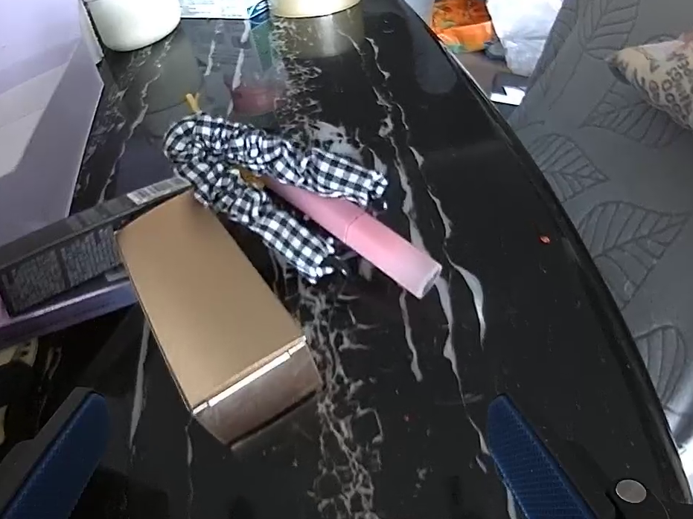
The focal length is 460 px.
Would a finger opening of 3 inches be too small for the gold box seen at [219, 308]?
No
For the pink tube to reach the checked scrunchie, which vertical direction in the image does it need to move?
up
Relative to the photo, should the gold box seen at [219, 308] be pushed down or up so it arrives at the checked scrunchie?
up
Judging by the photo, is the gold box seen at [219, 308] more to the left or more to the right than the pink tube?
left
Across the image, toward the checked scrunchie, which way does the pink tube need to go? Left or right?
left
